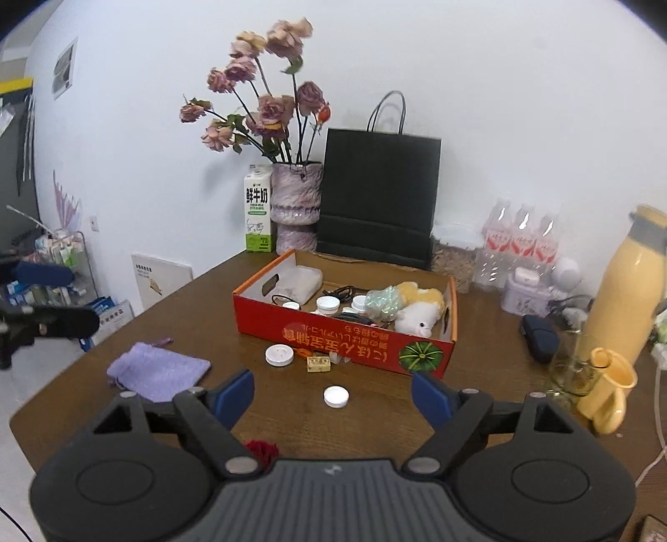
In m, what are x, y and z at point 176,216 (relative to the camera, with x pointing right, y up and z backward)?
(-0.584, 0.313, -1.014)

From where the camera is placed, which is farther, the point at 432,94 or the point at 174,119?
the point at 174,119

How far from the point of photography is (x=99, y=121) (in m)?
0.96

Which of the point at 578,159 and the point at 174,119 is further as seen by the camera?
the point at 174,119

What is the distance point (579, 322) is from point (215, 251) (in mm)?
1097

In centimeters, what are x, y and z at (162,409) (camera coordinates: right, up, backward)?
(-5.3, -3.3, -8.0)

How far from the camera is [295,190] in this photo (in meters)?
0.68

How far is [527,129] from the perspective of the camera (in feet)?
1.70

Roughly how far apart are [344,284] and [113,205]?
1.25 meters

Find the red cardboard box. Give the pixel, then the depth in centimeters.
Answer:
(333, 331), 42.1 centimeters

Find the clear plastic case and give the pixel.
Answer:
[302, 281]

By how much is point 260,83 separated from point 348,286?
0.61 metres

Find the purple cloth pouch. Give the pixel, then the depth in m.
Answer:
(160, 370), 0.383 m

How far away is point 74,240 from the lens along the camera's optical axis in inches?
50.49

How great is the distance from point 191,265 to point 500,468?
120.1 centimetres

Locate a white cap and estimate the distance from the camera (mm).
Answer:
(335, 395), 371 mm

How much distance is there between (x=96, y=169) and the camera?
1.09 meters

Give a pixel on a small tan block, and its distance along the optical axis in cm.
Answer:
(318, 364), 42.1 cm

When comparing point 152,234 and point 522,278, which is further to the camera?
point 152,234

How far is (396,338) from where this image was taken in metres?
0.39

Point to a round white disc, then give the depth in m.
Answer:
(278,356), 0.433 m

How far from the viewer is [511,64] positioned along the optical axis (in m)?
0.46

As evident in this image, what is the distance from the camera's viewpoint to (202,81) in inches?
29.03
